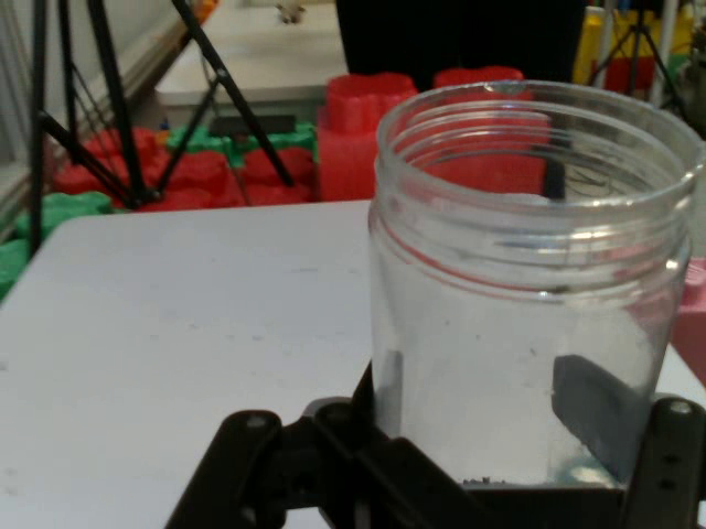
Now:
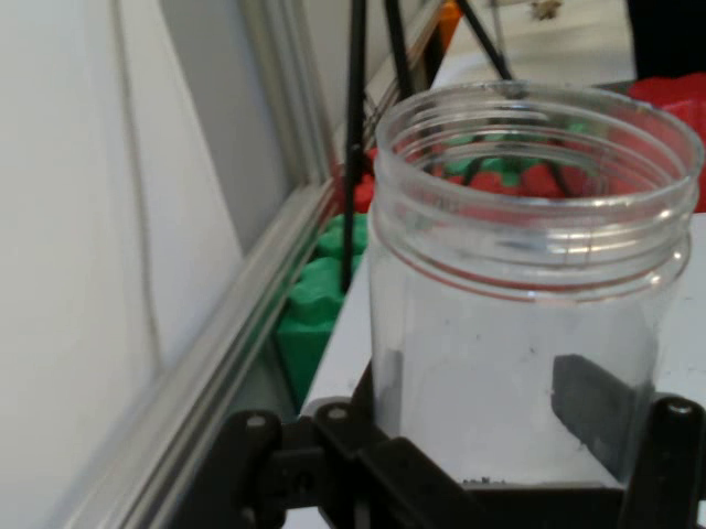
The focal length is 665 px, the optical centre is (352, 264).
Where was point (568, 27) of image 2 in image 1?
[309, 31]
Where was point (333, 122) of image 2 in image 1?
[52, 100]
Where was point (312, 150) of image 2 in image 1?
[17, 125]
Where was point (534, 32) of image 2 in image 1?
[279, 33]
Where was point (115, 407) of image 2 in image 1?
out of view
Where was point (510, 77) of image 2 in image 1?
[218, 60]
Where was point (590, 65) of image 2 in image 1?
[321, 66]
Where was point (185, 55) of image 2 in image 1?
out of view
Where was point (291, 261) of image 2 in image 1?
out of view
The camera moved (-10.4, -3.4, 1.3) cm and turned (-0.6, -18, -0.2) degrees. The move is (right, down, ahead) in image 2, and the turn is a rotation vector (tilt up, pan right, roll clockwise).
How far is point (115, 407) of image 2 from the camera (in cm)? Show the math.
Match in image 1: out of view, so can't triangulate
Estimated depth ≈ 67.4 cm
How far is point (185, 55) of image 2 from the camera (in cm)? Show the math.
Match in image 1: out of view, so can't triangulate
Estimated depth ≈ 85.0 cm
